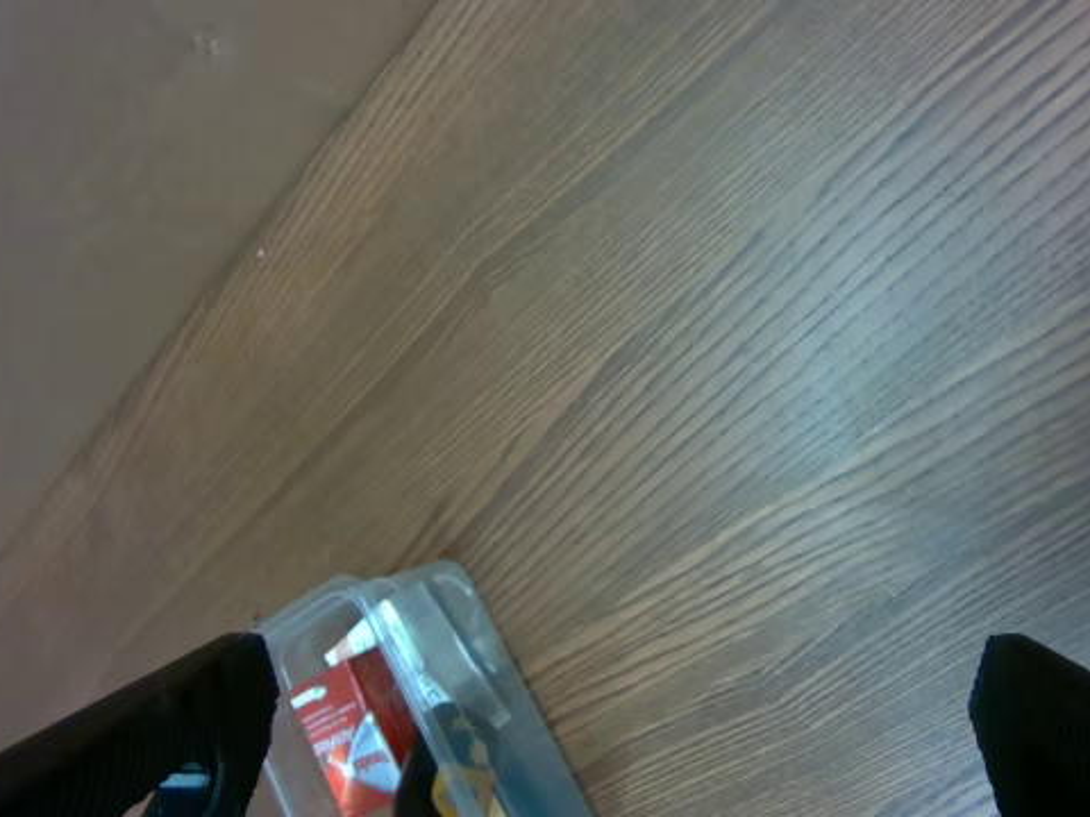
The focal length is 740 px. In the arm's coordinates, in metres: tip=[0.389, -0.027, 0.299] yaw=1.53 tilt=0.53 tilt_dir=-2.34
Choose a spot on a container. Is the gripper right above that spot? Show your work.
Container: pixel (421, 609)
Going straight down, the gripper lands at: (860, 431)
Gap right in the picture: about -0.244 m
Gap up in the picture: about -0.118 m
Picture right, in the arm's axes = (cos(yaw), sin(yaw)) = (cos(1.53), sin(1.53)) = (0.041, 0.999)
Picture up, in the arm's axes = (-sin(yaw), cos(yaw)) = (-0.999, 0.041)
Move = gap right * picture right + gap up * picture up = -0.244 * (0.041, 0.999) + (-0.118) * (-0.999, 0.041) = (0.108, -0.249) m
Goal = tip + move = (0.389, -0.027) + (0.108, -0.249) = (0.497, -0.276) m
Length of the move = sqrt(0.108^2 + (-0.249)^2) = 0.271 m
Lined up (within 0.02 m)? 0.271 >= 0.02, so no
